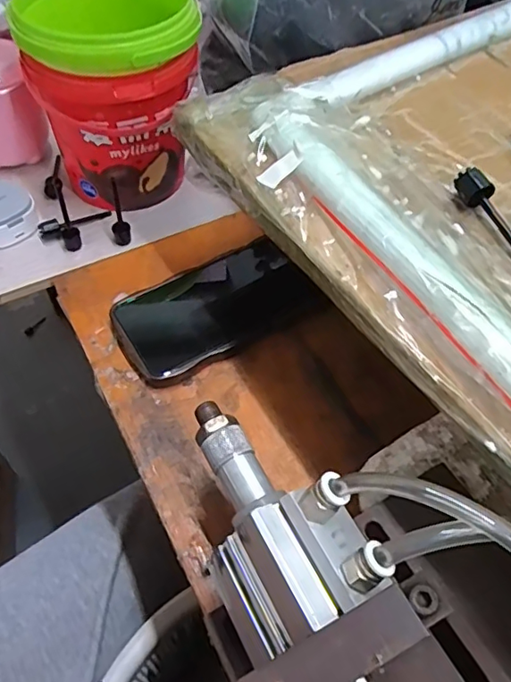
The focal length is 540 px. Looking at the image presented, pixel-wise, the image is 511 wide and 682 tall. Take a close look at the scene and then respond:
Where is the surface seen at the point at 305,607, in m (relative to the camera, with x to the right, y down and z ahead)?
(0.019, 0.102, 0.212)

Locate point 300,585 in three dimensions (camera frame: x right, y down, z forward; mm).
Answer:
(17, 97, 218)

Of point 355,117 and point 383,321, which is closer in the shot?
point 383,321

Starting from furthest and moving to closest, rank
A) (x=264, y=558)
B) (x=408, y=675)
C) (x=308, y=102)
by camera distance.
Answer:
(x=308, y=102), (x=408, y=675), (x=264, y=558)

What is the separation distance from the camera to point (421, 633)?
197mm

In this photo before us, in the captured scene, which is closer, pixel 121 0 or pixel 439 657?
pixel 439 657

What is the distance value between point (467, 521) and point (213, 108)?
26.7 centimetres

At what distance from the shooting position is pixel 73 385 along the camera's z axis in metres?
1.15

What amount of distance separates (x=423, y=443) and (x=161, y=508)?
158mm

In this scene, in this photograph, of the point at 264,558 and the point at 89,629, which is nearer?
the point at 264,558

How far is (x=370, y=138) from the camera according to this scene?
31.3 centimetres

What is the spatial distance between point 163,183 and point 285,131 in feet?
0.66

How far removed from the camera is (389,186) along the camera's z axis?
287 mm

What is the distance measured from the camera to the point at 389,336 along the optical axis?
24.4 centimetres

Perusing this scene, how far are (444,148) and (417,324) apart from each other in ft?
0.45

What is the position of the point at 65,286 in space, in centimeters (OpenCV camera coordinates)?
(-15.2, -4.4, 42.1)

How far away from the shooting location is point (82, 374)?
1.15 m

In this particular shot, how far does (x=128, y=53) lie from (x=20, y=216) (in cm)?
16.1

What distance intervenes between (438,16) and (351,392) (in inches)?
11.26

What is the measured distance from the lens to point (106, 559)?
0.46 m

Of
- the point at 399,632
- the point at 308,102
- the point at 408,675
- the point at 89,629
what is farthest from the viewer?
the point at 89,629

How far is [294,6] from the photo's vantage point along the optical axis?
384 millimetres

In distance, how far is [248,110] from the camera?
32.4 centimetres
